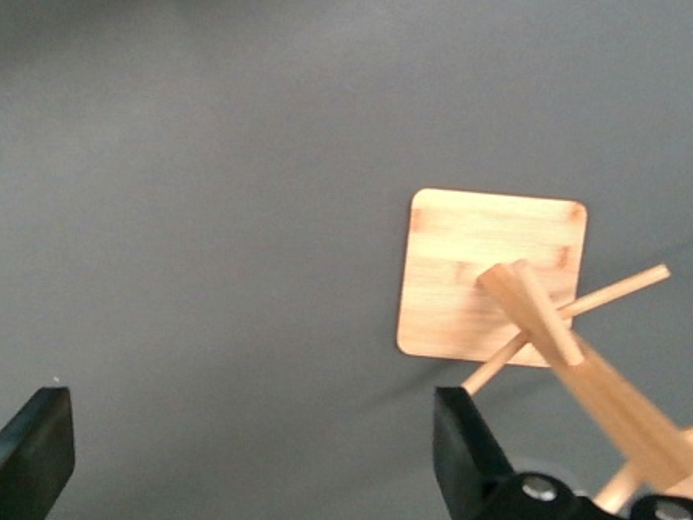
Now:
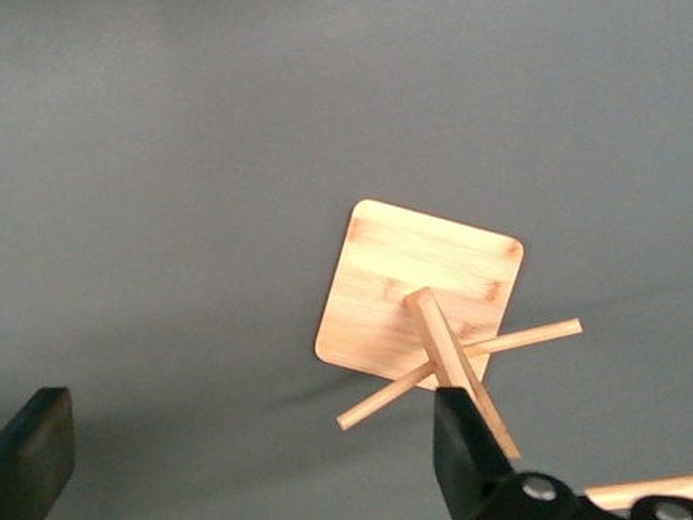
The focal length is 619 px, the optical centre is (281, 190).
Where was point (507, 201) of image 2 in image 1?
[561, 167]
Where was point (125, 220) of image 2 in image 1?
[192, 250]
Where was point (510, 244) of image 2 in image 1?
[572, 208]
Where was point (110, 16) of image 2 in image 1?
[147, 57]
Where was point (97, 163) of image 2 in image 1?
[157, 199]
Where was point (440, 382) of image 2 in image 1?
[540, 348]
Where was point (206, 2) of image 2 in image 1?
[236, 27]
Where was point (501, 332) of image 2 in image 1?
[579, 295]
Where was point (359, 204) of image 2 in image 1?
[417, 195]
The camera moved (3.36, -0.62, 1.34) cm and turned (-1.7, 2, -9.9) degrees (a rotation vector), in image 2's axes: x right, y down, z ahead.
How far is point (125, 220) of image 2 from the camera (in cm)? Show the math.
Same point in image 1: (192, 250)
Lens distortion: small
Without the rotation = (192, 250) rotated by (1.7, -2, 9.9) degrees = (163, 214)
Disparity in x = 163 - 125 = 38 px
Pixels from centre = 163 - 281 = -118 px
Depth = (focal length · move right - pixels from centre · move ahead) / disparity = (619 · 3.36 - (-118) · 1.34) / 38 = (2079.84 - (-158.12)) / 38 = 2237.96 / 38 = 58.9 cm
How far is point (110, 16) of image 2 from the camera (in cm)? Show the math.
Same point in image 1: (147, 57)
Lens distortion: small
Without the rotation = (147, 57) rotated by (1.7, -2, 9.9) degrees = (150, 13)
Disparity in x = 150 - 110 = 40 px
Pixels from centre = 150 - 281 = -131 px
Depth = (focal length · move right - pixels from centre · move ahead) / disparity = (619 · 3.36 - (-131) · 1.34) / 40 = (2079.84 - (-175.54)) / 40 = 2255.38 / 40 = 56.4 cm
